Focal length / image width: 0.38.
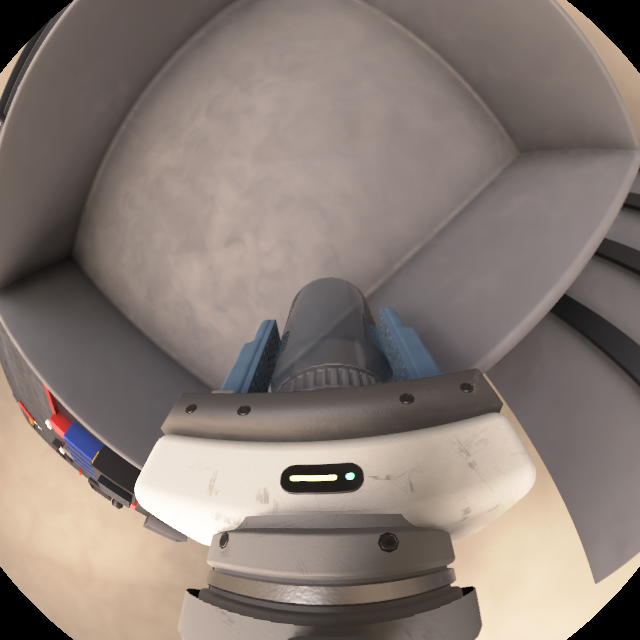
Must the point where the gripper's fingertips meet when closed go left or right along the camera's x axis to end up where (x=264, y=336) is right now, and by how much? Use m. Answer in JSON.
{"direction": "left", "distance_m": 0.039}

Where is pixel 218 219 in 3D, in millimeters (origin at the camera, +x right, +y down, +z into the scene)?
(-110, -109, 234)

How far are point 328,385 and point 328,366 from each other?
0.043 feet

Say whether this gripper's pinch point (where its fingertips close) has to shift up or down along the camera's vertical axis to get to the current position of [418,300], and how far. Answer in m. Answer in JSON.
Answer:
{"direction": "up", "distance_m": 0.020}

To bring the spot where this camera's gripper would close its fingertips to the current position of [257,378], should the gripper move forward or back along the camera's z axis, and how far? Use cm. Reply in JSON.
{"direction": "back", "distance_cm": 5.1}

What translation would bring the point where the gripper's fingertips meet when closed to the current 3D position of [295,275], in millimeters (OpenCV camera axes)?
(-33, -53, 98)

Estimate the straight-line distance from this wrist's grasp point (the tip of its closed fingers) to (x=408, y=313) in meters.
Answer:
0.069

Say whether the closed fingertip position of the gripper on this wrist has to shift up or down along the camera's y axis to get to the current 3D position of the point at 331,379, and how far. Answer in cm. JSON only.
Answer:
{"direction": "down", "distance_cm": 1.9}

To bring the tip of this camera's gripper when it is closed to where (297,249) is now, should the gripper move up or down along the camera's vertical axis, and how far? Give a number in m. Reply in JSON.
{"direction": "up", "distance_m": 0.079}

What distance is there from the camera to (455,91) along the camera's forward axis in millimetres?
154

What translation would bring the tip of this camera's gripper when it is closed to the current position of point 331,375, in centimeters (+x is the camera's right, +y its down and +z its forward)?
(-0.1, 1.8, -6.6)

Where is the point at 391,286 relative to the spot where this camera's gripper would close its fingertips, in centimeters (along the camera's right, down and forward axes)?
(6.7, -3.9, 7.6)

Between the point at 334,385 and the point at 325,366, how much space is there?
14 millimetres

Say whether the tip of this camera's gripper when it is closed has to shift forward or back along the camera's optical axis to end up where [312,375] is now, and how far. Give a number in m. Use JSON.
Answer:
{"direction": "back", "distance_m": 0.065}

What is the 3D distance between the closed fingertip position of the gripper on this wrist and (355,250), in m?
0.119

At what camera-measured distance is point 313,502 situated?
42mm

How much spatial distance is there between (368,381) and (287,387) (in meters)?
0.035

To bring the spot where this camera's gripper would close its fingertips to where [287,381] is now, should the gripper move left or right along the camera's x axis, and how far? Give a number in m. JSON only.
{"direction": "left", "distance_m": 0.021}

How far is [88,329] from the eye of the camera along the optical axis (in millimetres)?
221

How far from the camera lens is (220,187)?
218mm
